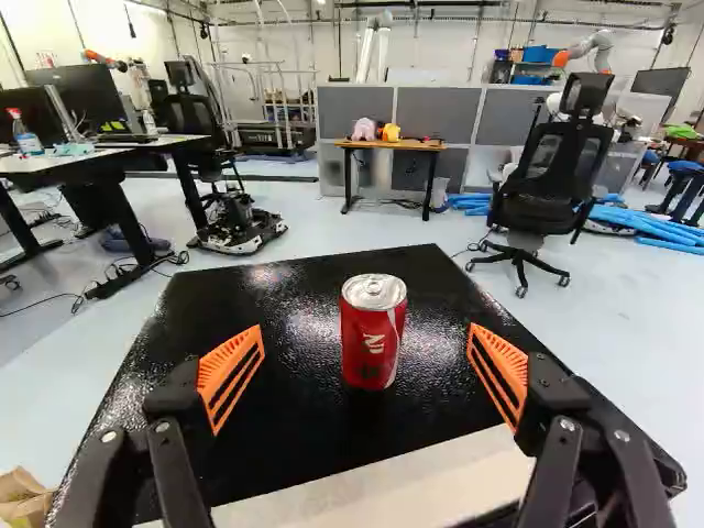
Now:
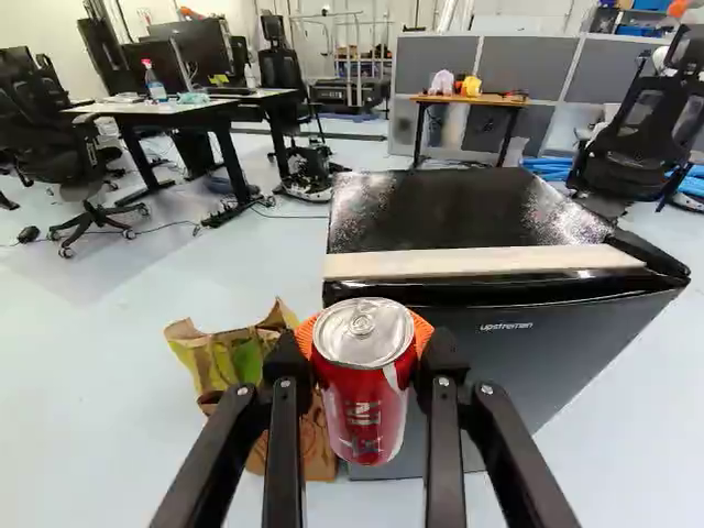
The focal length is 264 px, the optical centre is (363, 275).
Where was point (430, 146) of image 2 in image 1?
[361, 187]
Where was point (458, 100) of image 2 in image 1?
[381, 146]
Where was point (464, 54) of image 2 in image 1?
[382, 103]
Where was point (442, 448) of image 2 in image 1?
on the gripper
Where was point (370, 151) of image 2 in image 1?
[302, 193]
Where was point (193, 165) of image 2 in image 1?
[88, 219]
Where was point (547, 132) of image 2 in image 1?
[464, 172]
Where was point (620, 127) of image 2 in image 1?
[527, 168]
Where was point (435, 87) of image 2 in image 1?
[357, 133]
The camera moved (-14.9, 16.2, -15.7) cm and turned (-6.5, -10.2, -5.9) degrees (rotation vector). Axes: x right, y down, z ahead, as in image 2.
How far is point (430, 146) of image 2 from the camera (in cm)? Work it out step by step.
In image 1: (361, 187)
Lens distortion: small
Corrected for the turn = (361, 187) rotated by (6.5, 10.2, 5.9) degrees = (421, 153)
Disparity in x = 421 - 430 = -9 px, too small to triangulate
Depth by eye ~ 313.3 cm
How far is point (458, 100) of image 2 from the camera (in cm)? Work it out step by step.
In image 1: (381, 146)
Lens distortion: small
Corrected for the turn = (381, 146) rotated by (6.5, 10.2, 5.9) degrees = (449, 107)
Disparity in x = 449 - 458 = -9 px, too small to triangulate
Depth by eye ~ 228.2 cm
